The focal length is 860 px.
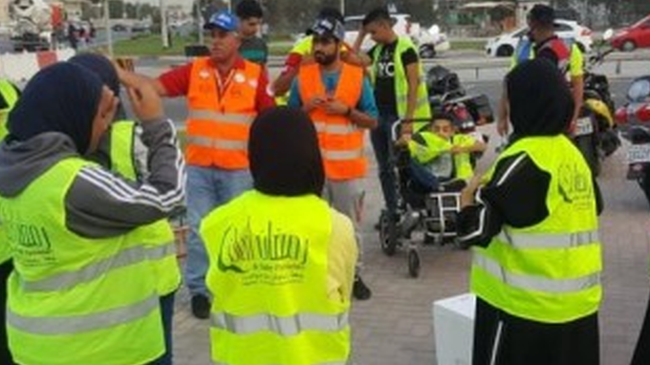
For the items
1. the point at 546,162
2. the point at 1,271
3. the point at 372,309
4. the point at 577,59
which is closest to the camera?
the point at 546,162

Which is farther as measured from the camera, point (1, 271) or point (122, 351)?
point (1, 271)

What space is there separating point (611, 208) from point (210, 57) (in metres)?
5.00

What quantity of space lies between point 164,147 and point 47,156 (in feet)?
1.66

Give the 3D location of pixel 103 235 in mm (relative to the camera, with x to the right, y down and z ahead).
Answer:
(-695, 168, 2744)

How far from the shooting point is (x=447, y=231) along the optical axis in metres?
6.60

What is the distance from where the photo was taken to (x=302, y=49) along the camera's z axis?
6742 mm

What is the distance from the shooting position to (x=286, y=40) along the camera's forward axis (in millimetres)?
55211

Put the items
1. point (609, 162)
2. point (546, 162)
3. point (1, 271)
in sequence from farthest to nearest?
1. point (609, 162)
2. point (1, 271)
3. point (546, 162)

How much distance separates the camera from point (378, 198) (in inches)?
386

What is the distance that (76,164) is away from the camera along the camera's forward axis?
2699mm

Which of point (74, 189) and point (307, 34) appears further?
point (307, 34)

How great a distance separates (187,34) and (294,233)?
5678 cm

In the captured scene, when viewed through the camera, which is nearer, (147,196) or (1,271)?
(147,196)

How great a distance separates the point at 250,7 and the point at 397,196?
2.06 meters

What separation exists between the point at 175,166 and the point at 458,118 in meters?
5.61

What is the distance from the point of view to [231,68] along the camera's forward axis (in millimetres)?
5720

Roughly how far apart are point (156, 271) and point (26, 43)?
24665mm

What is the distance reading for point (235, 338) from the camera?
2.70 m

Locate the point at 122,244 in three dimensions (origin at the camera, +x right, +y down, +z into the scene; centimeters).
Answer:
(-66, 20, 283)

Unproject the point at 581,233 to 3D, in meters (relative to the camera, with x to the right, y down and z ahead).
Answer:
(0.98, 0.20, 3.22)

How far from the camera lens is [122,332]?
283 centimetres

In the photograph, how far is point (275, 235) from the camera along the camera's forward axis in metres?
2.59
